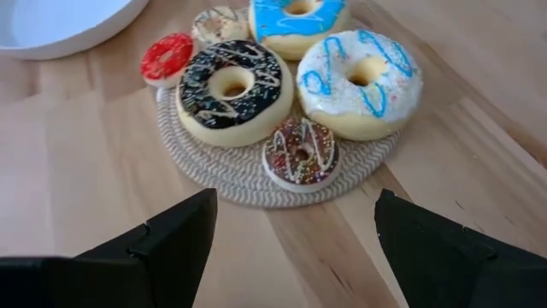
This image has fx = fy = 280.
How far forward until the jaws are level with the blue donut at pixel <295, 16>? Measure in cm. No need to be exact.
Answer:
That'd be 13cm.
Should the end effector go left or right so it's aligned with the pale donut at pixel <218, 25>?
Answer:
Easy: left.
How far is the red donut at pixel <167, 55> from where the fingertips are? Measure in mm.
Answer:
The fingertips are 168mm from the red donut at pixel <167, 55>.
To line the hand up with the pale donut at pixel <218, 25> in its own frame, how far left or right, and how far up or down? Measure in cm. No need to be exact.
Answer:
Aligning the claw with the pale donut at pixel <218, 25> in the gripper's own frame takes 6cm left and 8cm up.
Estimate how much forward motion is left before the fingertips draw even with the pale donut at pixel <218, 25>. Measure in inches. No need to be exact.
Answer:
Around 6in to go.
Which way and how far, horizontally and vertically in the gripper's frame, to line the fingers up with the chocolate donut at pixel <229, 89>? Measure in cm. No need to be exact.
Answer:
To line the gripper up with the chocolate donut at pixel <229, 89> in its own frame, it should move 4cm left and 3cm up.
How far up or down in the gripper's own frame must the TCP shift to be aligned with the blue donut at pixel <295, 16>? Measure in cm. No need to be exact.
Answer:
In the gripper frame, the vertical correction needed to align with the blue donut at pixel <295, 16> is 8cm up.
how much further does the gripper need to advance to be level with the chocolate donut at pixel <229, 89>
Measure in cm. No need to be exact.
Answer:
10cm forward.
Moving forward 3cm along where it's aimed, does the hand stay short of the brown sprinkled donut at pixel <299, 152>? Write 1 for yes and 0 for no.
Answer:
1
